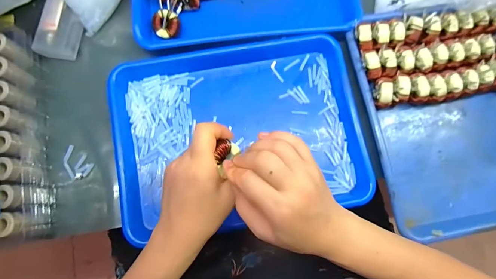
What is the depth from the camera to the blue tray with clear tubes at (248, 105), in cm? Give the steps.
Edges: (115, 159), (357, 113)
True span across the line of sight: about 34.5 cm
Span in the image = sqrt((357 - 115)^2 + (159 - 113)^2) = 246 px
Focal length: about 300 px
Distance = focal length * true span / span in the image = 300 * 34.5 / 246 = 42.1 cm
